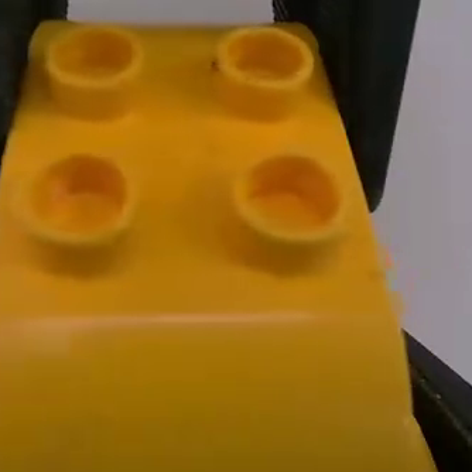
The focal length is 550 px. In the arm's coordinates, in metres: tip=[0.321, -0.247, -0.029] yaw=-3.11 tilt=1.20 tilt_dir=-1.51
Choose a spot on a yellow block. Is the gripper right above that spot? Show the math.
Yellow block: at (184, 325)
Going straight down, the gripper lands at: (197, 361)
Error right in the picture ~ 0.003 m
Error up in the picture ~ -0.018 m (measured in the arm's xy plane; from this camera angle, the point appears above the landing spot)
Picture right, in the arm's axes = (cos(yaw), sin(yaw)) = (cos(-3.11), sin(-3.11)) = (-1.000, -0.032)
Picture up, in the arm's axes = (-sin(yaw), cos(yaw)) = (0.032, -1.000)
Move = error right * picture right + error up * picture up = 0.003 * (-1.000, -0.032) + (-0.018) * (0.032, -1.000) = (-0.004, 0.018) m
New position = tip + move = (0.321, -0.247) + (-0.004, 0.018) = (0.317, -0.229) m
Length of the move = sqrt((-0.004)**2 + 0.018**2) = 0.018 m
Lined up (within 0.02 m)? 0.018 < 0.02, so yes
